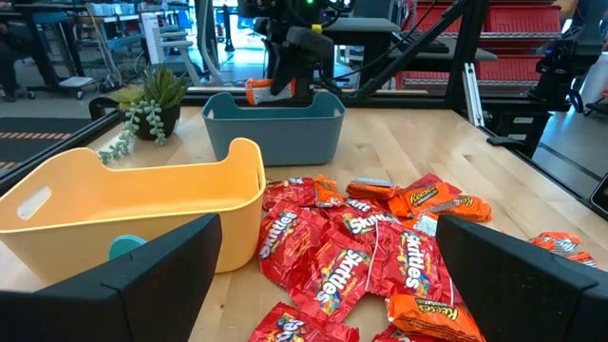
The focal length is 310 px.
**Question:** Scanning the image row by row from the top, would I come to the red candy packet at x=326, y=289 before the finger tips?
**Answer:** no

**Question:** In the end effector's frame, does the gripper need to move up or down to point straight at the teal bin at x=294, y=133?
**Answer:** down

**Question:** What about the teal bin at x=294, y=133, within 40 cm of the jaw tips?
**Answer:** yes

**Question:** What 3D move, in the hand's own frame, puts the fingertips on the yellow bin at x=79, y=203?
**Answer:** left: 25.0 cm, down: 8.3 cm, forward: 19.3 cm

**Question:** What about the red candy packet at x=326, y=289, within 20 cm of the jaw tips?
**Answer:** yes

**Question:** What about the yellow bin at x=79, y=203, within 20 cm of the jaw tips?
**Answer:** no

